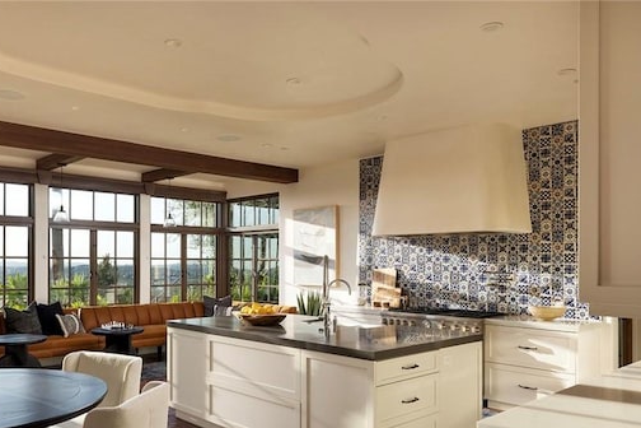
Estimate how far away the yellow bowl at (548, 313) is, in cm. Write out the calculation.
Opposite edges: (528, 312), (565, 312)
True size ~ 32.9 cm
Size in pixels = 565 - 528 = 37 px
Focal length ~ 540 px
Distance from the camera = focal length * true size / size in pixels = 540 * 32.9 / 37 = 480.2 cm
